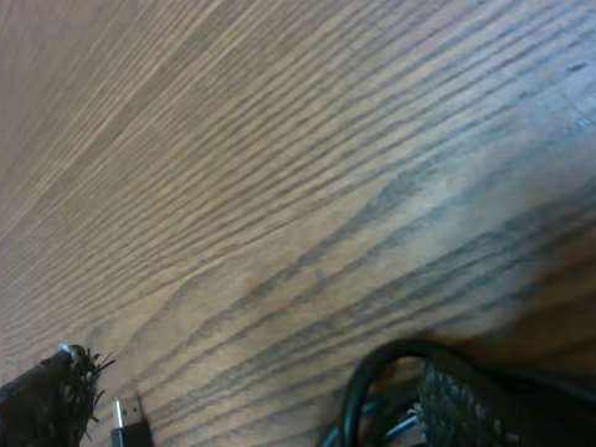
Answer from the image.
Tell me the distance from the viewpoint to the point at x=309, y=82. Roughly is fine. 14 cm.
I'd like the distance from the camera to the point at x=126, y=217. Roughly is fine. 19 cm.
Along the viewing direction, how far away is the point at x=242, y=215? Roughly is fine. 15 cm.
What's the z-distance of the point at x=126, y=329 from the camera? Roughly is fine. 20 cm.
checking depth order, the point at x=138, y=134 or the point at x=325, y=232 nearer the camera? The point at x=325, y=232.
I want to know how far the point at x=390, y=406 is from the camera. Roughly is fine. 12 cm.
Determine the distance from the point at x=325, y=232 to the point at x=126, y=217. Roughly is fine. 11 cm.
What is the distance between the point at x=126, y=329 and the point at x=390, y=406, measured point to point? Roughly is fine. 14 cm.
